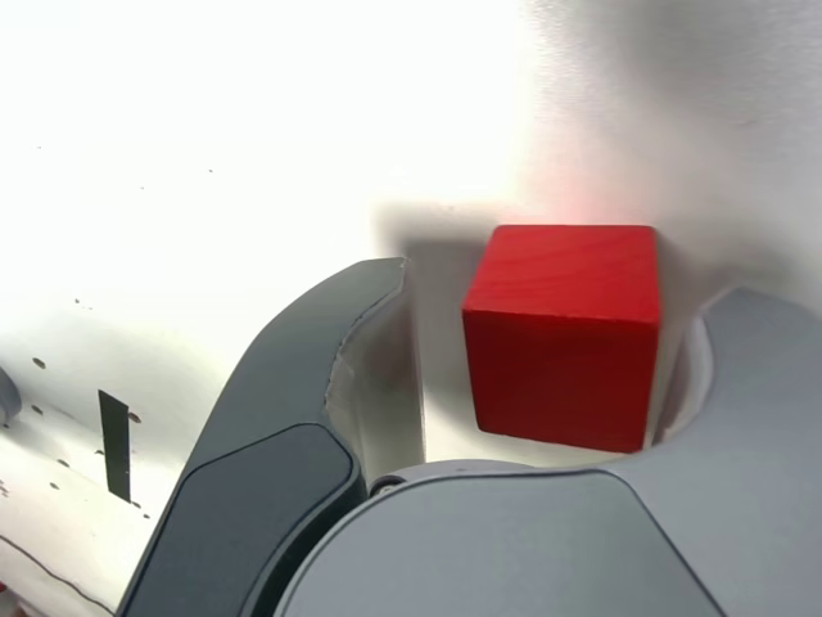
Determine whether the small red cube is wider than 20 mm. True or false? true
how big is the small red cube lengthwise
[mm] I'd put the small red cube at 54 mm.
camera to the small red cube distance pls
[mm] It's about 103 mm away.
